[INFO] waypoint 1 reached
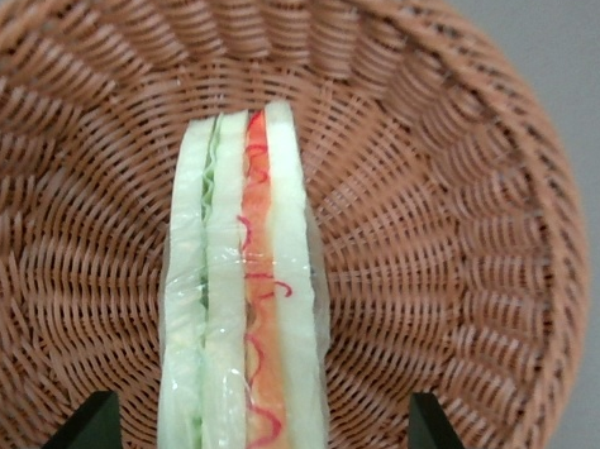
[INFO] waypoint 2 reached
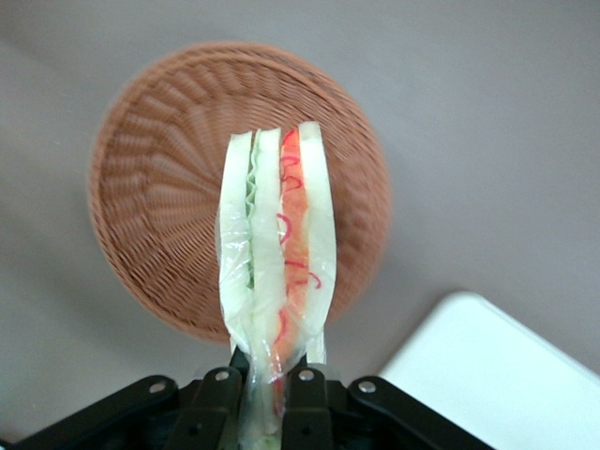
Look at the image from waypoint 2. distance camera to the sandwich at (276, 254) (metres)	0.15
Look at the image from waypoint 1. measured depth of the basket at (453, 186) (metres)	0.23
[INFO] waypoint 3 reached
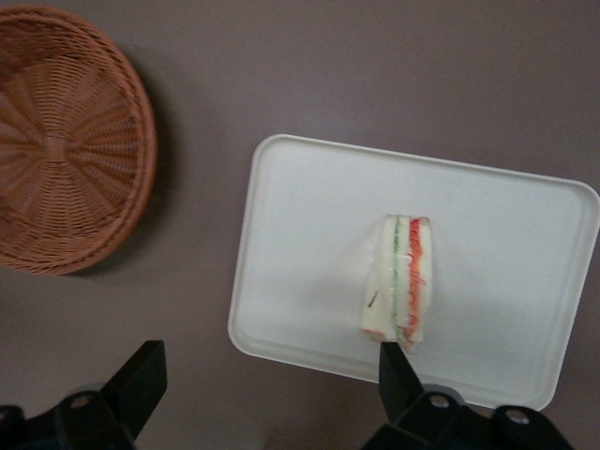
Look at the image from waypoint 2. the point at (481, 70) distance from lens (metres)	0.35
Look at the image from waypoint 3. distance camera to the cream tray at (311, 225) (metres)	0.43
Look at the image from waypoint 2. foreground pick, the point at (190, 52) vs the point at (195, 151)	point at (190, 52)
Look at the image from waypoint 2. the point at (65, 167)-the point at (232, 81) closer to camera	point at (232, 81)
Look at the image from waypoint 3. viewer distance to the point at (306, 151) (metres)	0.42
